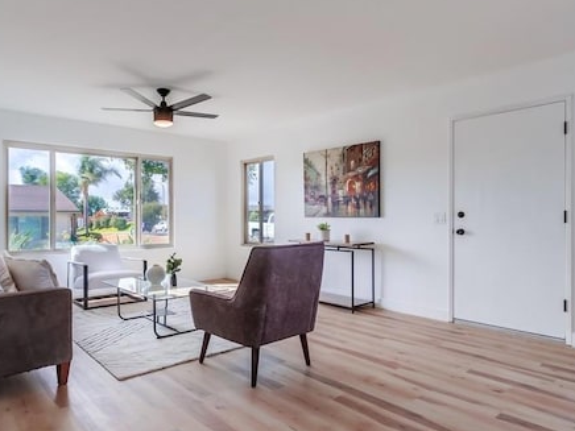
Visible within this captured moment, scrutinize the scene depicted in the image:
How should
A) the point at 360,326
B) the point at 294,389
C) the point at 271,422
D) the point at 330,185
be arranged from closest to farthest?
the point at 271,422 < the point at 294,389 < the point at 360,326 < the point at 330,185

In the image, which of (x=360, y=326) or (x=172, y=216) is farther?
(x=172, y=216)

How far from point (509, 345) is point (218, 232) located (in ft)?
15.2

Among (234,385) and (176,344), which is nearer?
(234,385)

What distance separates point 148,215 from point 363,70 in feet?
12.6

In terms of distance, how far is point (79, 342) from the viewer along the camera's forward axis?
339 centimetres

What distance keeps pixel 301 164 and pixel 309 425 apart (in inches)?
157

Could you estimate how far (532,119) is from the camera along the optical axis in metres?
3.80

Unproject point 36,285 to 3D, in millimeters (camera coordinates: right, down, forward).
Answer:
(-1661, 462, 2630)

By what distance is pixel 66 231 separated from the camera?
5323 mm

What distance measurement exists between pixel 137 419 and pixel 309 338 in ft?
6.00

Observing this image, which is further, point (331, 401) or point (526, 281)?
point (526, 281)

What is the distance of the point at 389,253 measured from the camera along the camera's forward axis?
4.78 meters

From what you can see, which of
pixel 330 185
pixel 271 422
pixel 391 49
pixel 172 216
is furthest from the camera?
pixel 172 216

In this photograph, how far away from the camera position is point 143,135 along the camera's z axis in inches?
238

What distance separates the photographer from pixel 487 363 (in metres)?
3.11

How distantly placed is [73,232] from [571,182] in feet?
18.0

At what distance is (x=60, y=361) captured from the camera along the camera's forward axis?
8.13 ft

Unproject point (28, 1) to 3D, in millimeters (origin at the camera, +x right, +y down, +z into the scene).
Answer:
(-1572, -1292, 2468)

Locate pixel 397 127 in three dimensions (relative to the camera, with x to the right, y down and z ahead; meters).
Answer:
(1.19, -0.96, 4.73)

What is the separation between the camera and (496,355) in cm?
329

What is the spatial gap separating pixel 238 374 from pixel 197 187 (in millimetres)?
4367

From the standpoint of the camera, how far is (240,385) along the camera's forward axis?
261cm
